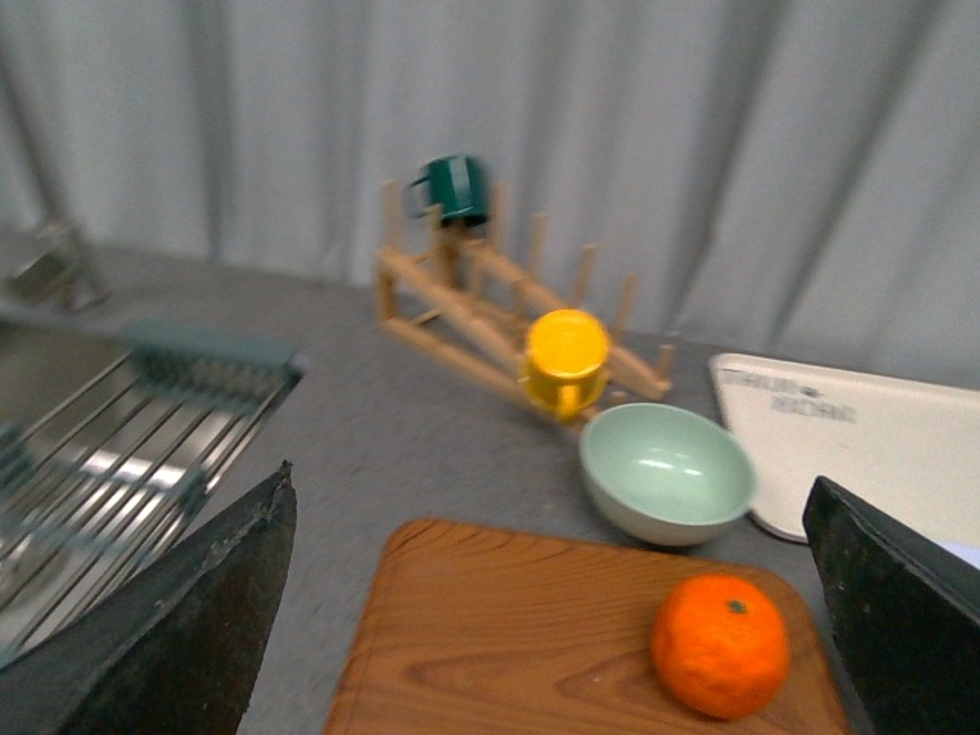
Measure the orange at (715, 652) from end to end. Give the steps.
Actual size ≈ 8.2 cm
Opposite edges: (682, 704), (759, 588)
Size in the image = √((759 - 682)² + (704 - 588)²) = 139 px
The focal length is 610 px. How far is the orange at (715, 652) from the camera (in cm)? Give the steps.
Distance from the camera = focal length × actual size / size in the image = 610 × 8.2 / 139 = 36.0 cm
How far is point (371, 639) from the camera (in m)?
0.39
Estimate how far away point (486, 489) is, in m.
0.52
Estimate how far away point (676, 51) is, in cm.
59.1
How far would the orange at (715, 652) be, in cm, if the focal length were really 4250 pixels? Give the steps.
Distance from the camera = focal length × actual size / size in the image = 4250 × 8.2 / 139 = 250.7 cm
